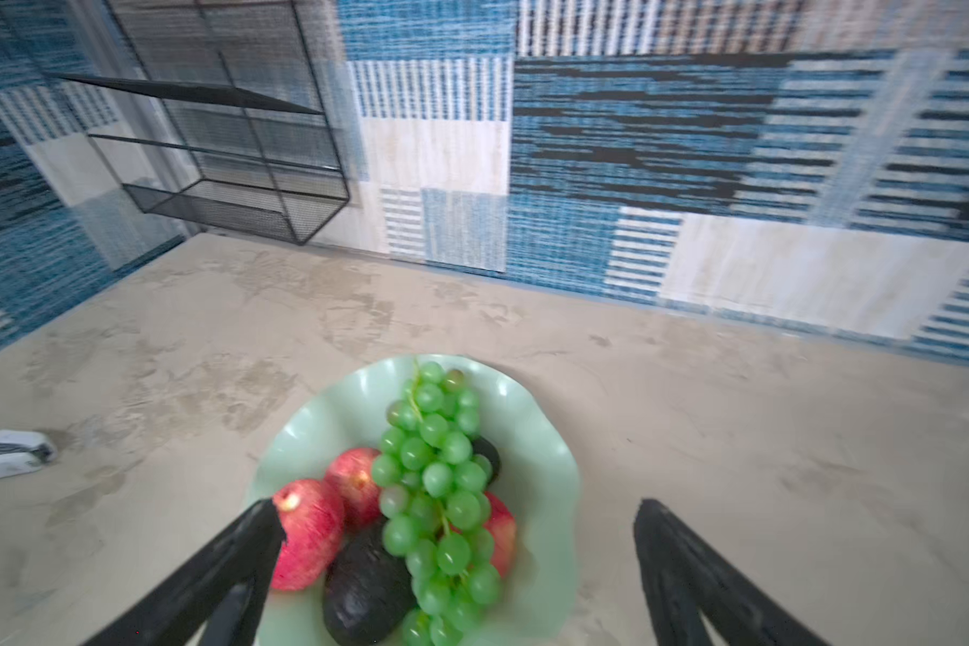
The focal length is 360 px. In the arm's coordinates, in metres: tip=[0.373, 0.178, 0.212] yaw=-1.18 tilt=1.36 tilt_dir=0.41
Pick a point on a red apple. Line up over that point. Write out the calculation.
Red apple: pixel (310, 505)
Spot straight below the gripper: below the picture
Offset right in the picture ≈ -0.095 m
Offset up in the picture ≈ 0.064 m
Picture right, in the arm's axes = (cos(yaw), sin(yaw)) = (cos(-1.18), sin(-1.18)) = (0.381, -0.925)
Picture up, in the arm's axes = (-sin(yaw), cos(yaw)) = (0.925, 0.381)
Move = offset right * picture right + offset up * picture up = -0.095 * (0.381, -0.925) + 0.064 * (0.925, 0.381) = (0.023, 0.112) m
Goal = tip + move = (0.373, 0.178) + (0.023, 0.112) = (0.396, 0.290) m
Length of the move = sqrt(0.023^2 + 0.112^2) = 0.114 m
Lined up already (within 0.02 m)? 0.114 >= 0.02, so no
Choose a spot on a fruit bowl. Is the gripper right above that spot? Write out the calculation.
Fruit bowl: pixel (339, 422)
Spot straight below the gripper: below the picture
Offset right in the picture ≈ -0.108 m
Offset up in the picture ≈ 0.148 m
Picture right, in the arm's axes = (cos(yaw), sin(yaw)) = (cos(-1.18), sin(-1.18)) = (0.381, -0.925)
Picture up, in the arm's axes = (-sin(yaw), cos(yaw)) = (0.925, 0.381)
Move = offset right * picture right + offset up * picture up = -0.108 * (0.381, -0.925) + 0.148 * (0.925, 0.381) = (0.096, 0.156) m
Goal = tip + move = (0.373, 0.178) + (0.096, 0.156) = (0.469, 0.334) m
Length of the move = sqrt(0.096^2 + 0.156^2) = 0.183 m
Lined up (within 0.02 m)? 0.183 >= 0.02, so no
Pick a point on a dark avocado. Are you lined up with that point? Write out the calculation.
Dark avocado: pixel (367, 590)
Spot straight below the gripper: below the picture
Offset right in the picture ≈ -0.060 m
Offset up in the picture ≈ 0.030 m
Picture right, in the arm's axes = (cos(yaw), sin(yaw)) = (cos(-1.18), sin(-1.18)) = (0.381, -0.925)
Picture up, in the arm's axes = (-sin(yaw), cos(yaw)) = (0.925, 0.381)
Move = offset right * picture right + offset up * picture up = -0.060 * (0.381, -0.925) + 0.030 * (0.925, 0.381) = (0.005, 0.067) m
Goal = tip + move = (0.373, 0.178) + (0.005, 0.067) = (0.378, 0.245) m
Length of the move = sqrt(0.005^2 + 0.067^2) = 0.067 m
Lined up (within 0.02 m)? 0.067 >= 0.02, so no
